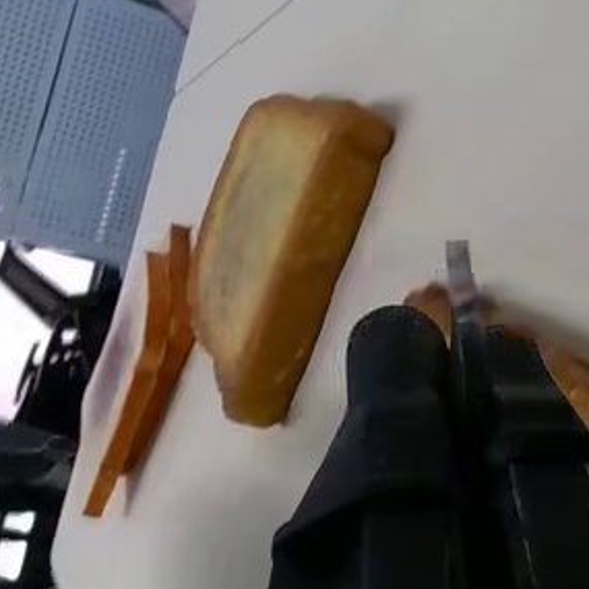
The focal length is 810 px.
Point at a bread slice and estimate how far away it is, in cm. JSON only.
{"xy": [296, 182], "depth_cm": 29.7}
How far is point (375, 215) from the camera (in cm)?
29.6
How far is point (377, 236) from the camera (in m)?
0.291
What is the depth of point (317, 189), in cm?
28.7
